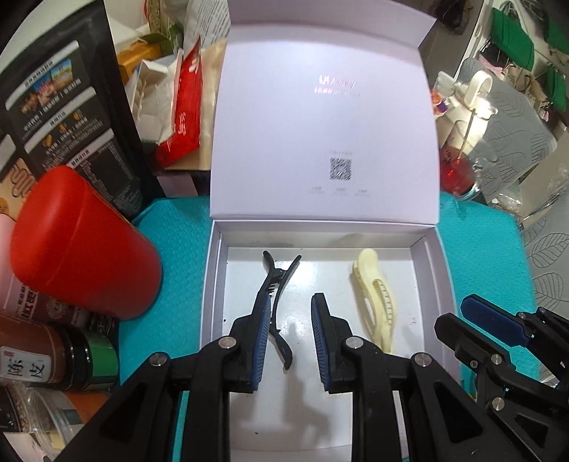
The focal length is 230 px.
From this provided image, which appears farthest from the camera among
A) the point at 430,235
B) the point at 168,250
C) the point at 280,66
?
the point at 168,250

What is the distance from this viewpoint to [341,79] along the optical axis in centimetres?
18.0

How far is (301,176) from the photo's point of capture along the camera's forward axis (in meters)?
0.188

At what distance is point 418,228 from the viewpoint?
0.200m

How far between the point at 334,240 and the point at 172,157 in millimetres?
184

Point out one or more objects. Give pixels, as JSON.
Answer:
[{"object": "black hair clip", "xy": [276, 304]}]

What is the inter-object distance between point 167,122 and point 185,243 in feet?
0.436

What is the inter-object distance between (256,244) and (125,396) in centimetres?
18.9

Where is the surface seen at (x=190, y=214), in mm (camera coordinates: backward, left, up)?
(-250, 109, 20)

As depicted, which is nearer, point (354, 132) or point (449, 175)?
point (354, 132)

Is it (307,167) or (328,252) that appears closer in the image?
(307,167)

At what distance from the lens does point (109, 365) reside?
156mm

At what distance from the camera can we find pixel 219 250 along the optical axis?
0.204 meters

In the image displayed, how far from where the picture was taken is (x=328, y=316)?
94 millimetres

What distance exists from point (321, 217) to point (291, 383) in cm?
15.5

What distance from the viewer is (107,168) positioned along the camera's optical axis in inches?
6.69

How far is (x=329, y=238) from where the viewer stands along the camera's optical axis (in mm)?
219

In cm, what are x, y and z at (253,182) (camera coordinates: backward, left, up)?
(-18.7, 2.6, 4.1)
